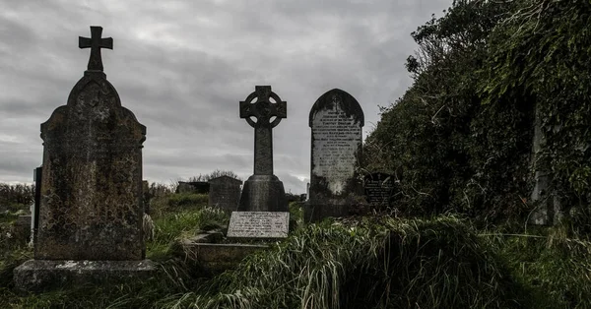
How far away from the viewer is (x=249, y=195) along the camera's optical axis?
1024 cm

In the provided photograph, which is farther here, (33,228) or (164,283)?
(33,228)

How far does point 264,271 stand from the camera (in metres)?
5.18

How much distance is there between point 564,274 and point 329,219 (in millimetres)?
3160

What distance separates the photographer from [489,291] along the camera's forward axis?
4.97 meters

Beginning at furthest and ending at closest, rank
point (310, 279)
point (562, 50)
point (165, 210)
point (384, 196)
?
point (165, 210), point (384, 196), point (562, 50), point (310, 279)

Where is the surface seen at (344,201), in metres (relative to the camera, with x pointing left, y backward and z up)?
(-1.04, -10.36, -1.00)

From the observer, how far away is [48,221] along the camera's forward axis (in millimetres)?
6020

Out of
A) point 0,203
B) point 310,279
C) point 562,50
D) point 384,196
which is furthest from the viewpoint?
point 0,203

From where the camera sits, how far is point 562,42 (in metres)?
7.23

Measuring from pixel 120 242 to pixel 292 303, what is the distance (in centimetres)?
253

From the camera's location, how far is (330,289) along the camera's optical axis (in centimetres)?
484

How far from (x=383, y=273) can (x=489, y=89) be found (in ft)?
16.0

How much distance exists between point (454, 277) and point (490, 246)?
3.46 ft

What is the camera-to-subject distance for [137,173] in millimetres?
6102

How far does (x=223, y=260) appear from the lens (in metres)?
6.51

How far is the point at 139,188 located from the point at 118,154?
506mm

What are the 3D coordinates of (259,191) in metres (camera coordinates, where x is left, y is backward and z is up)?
(0.76, -10.25, -0.78)

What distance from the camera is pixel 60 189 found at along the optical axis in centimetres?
606

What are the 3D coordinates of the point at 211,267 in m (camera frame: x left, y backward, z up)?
(1.12, -6.49, -1.51)

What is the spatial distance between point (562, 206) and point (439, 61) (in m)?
9.55

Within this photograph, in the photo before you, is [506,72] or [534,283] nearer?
[534,283]

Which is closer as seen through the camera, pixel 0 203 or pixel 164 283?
pixel 164 283
